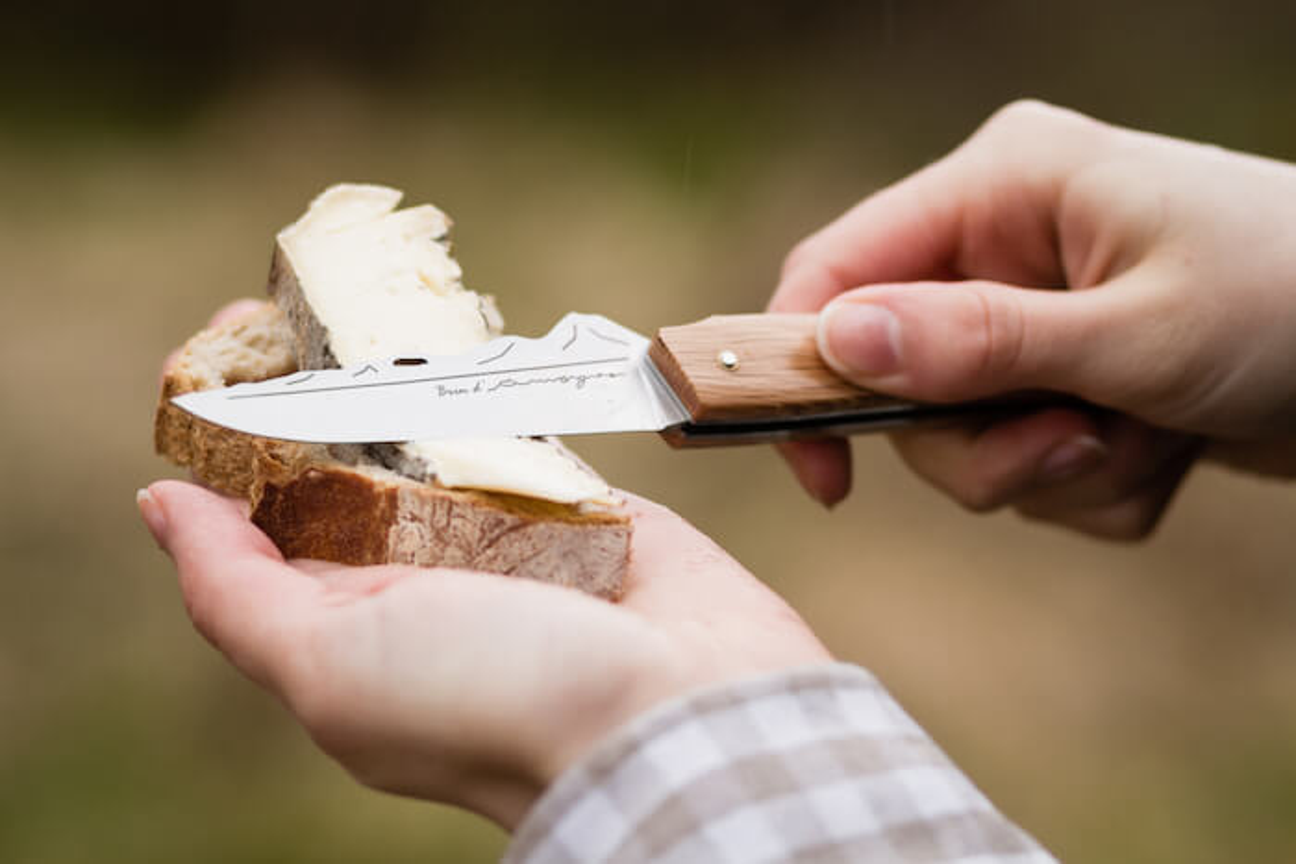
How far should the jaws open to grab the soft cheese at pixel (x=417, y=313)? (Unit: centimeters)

Around 3.0 cm

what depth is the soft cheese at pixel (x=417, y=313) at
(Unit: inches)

Around 13.9 in

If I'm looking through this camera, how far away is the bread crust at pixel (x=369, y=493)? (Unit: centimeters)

Around 30.8 cm

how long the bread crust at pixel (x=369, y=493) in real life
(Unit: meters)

Around 0.090 m

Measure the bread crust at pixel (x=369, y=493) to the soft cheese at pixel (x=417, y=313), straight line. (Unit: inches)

Around 2.2 in

